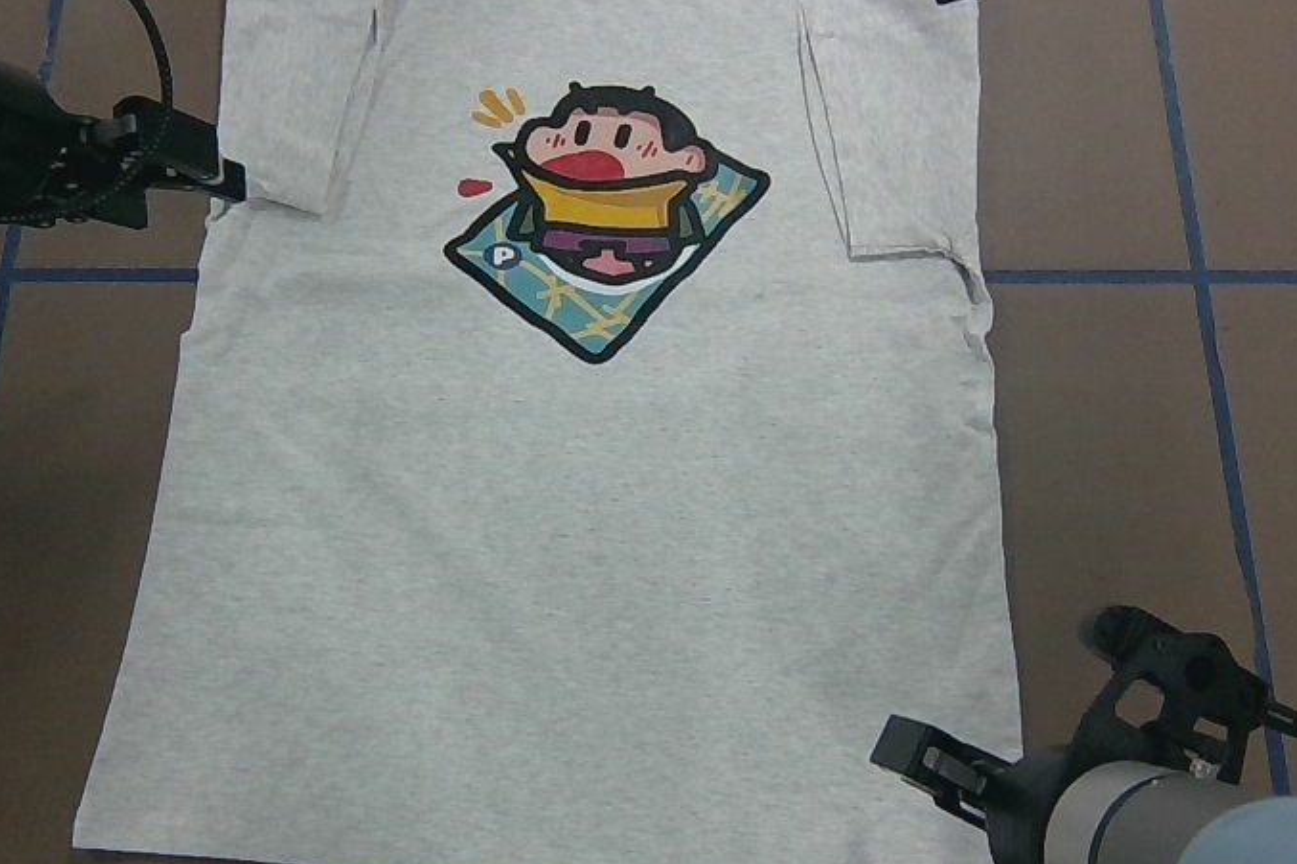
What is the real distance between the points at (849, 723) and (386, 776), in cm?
27.3
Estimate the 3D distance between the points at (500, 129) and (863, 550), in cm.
38.4
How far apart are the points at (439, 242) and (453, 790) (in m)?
0.360
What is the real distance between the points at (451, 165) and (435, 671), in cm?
35.1
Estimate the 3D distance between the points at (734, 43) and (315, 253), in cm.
33.6
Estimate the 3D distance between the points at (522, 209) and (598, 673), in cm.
32.1
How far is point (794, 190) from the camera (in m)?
0.924
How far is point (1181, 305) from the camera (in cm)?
89.9
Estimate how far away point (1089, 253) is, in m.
0.908
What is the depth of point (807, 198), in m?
0.920
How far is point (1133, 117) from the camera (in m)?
0.946
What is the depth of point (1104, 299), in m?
0.898
